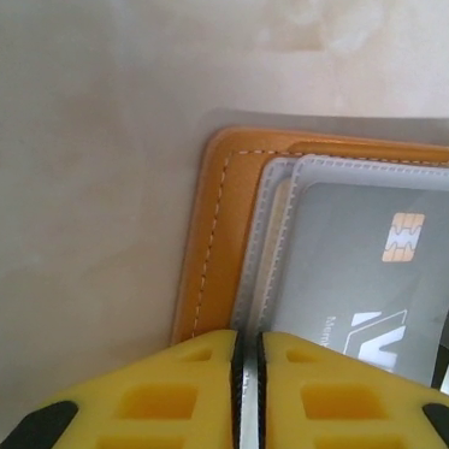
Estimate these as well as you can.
Would you say the credit card at x=374, y=273 is less than 8 cm from the gripper's fingertips? Write 1 for yes and 0 for no.
1
How far are the gripper fingertips from the open orange card holder at x=212, y=237? Report lengths in centimeters.
2.7 cm.
